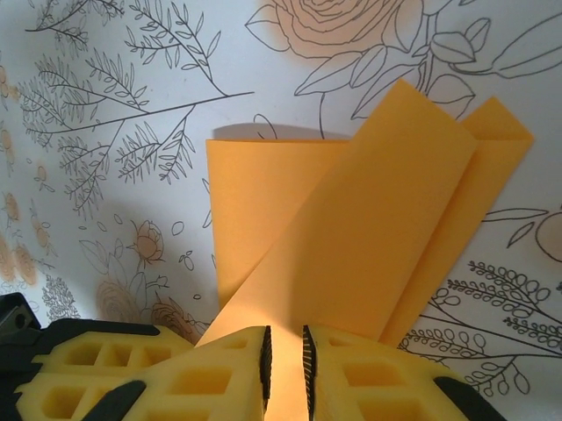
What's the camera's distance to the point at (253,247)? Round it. The point at (253,247) sits about 11 cm away.
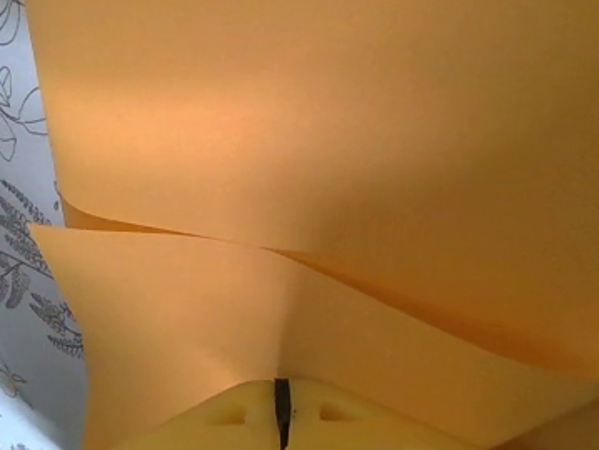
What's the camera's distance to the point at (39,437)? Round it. The point at (39,437) sits about 16 cm away.
